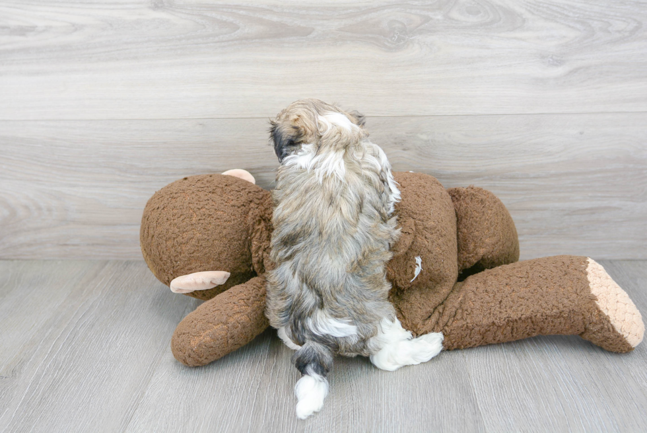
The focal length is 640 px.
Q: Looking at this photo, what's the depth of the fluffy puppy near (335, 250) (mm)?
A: Approx. 622 mm.
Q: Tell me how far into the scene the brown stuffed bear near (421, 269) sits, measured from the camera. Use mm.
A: Approx. 671 mm.
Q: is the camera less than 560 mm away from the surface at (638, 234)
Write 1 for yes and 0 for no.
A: 0
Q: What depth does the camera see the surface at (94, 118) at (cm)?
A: Approx. 81.2 cm.
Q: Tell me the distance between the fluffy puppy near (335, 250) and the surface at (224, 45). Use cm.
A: Approx. 30.4 cm.
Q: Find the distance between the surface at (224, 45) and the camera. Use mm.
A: Approx. 764 mm.
